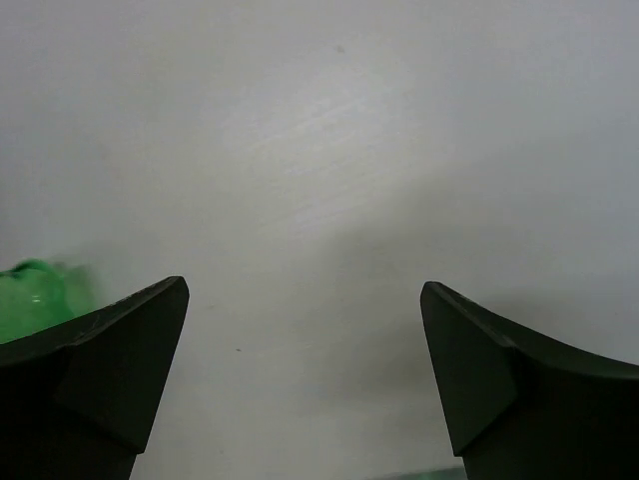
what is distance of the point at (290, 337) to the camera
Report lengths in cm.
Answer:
29.7 cm.
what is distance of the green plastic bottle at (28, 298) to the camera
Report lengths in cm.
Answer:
28.6 cm.
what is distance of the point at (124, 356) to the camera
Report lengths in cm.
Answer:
10.4 cm.
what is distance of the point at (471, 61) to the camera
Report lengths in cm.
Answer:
25.2 cm.
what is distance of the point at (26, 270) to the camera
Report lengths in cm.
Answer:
29.7 cm.
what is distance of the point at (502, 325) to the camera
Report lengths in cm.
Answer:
9.7 cm.
